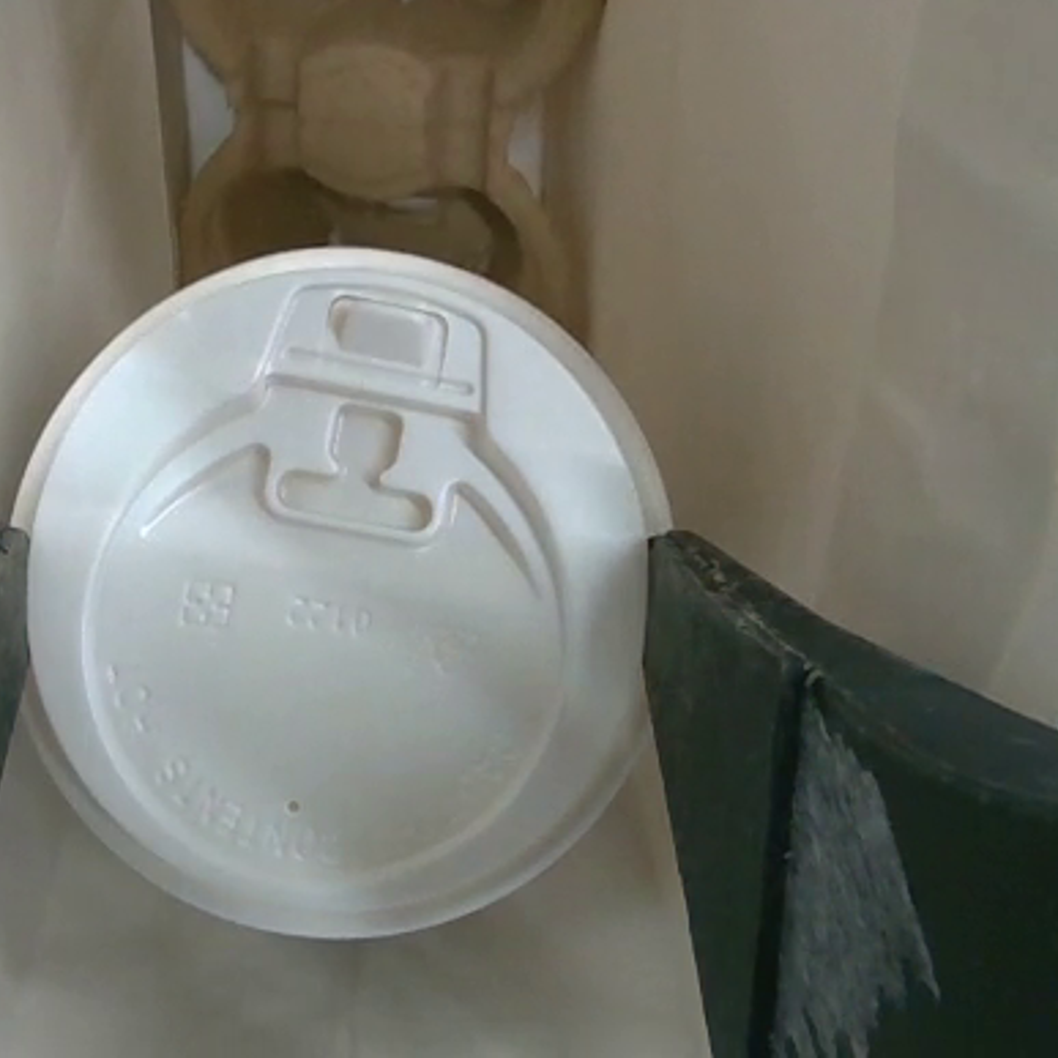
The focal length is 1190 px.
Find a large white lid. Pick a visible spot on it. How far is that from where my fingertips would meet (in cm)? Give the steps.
Where the fingertips would meet: at (333, 554), depth ≈ 14.9 cm
Large white lid: at (340, 509), depth ≈ 14.9 cm
Ahead = object depth - fingertip depth = 14.9 - 14.9 = 0.0 cm
Right of the fingertips ≈ 0.1 cm
Down from the fingertips ≈ -0.6 cm
Straight-line distance = sqrt(ahead^2 + right^2 + down^2) = sqrt(0.0^2 + 0.1^2 + (-0.6)^2) = 0.6 cm
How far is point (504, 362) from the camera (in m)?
0.15
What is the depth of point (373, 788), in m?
0.14
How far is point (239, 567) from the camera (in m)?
0.15
